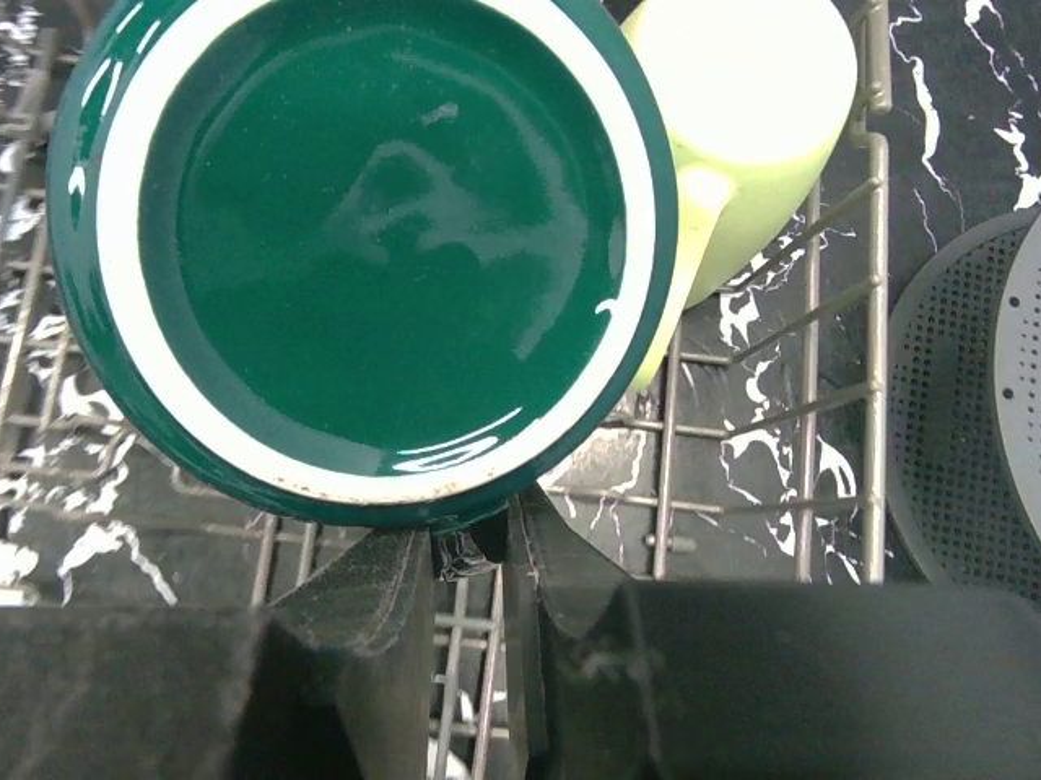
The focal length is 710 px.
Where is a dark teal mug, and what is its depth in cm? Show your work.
Position in the image: (361, 244)
Opposite edges: (54, 264), (674, 264)
Apparent size = 674 - 54 = 620 px
Physical size ≈ 8.7 cm
Depth = focal length * physical size / apparent size = 710 * 8.7 / 620 = 10.0 cm
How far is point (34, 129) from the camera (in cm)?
27.3
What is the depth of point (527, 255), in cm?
10.6
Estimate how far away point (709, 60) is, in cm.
17.6
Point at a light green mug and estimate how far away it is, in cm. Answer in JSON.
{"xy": [752, 114], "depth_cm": 17.4}
